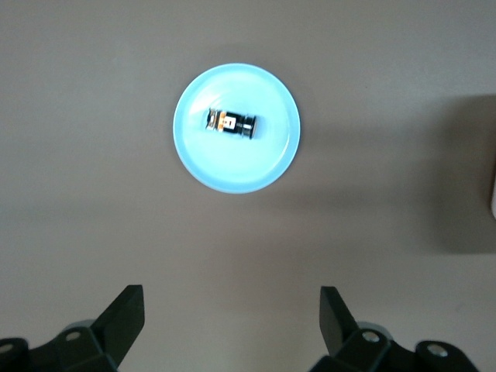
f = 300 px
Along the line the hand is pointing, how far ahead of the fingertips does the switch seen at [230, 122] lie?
Only counting the approach direction, the switch seen at [230, 122] is forward of the fingertip plane by 0.264 m.

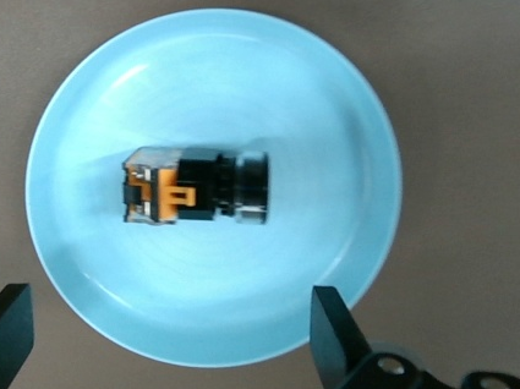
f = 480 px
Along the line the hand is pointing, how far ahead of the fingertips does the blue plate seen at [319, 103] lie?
Only counting the approach direction, the blue plate seen at [319, 103] is forward of the fingertip plane by 0.079 m.

